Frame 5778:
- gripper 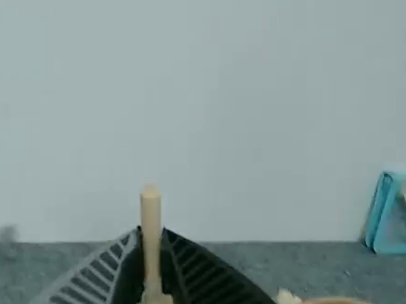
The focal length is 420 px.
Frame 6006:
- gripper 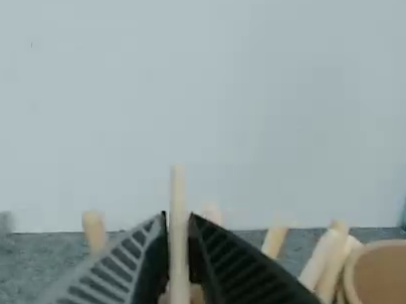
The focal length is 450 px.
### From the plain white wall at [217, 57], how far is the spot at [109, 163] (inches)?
It comes to 5.7 in.

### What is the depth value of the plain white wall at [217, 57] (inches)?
Around 16.7 in.

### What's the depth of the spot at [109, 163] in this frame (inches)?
Around 17.1 in.

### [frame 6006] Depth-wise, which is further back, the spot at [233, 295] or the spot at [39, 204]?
Looks like the spot at [39, 204].

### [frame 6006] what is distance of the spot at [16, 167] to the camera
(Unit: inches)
The spot at [16, 167] sits about 16.1 in away.

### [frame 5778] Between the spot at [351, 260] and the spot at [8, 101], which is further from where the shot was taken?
The spot at [351, 260], it's more distant.

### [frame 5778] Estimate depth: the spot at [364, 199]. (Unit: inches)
It's about 22.9 in away.

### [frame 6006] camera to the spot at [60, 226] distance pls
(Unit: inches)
I'd estimate 17.5 in.

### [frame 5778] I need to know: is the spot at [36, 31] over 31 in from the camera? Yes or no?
No.

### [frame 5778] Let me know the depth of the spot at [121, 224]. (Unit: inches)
Roughly 19.0 in.

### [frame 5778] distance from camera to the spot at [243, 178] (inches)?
Its depth is about 20.0 in.

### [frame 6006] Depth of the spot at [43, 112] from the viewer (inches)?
Looks like 15.6 in.

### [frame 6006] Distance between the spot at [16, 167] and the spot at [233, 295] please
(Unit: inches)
14.2 in or so.

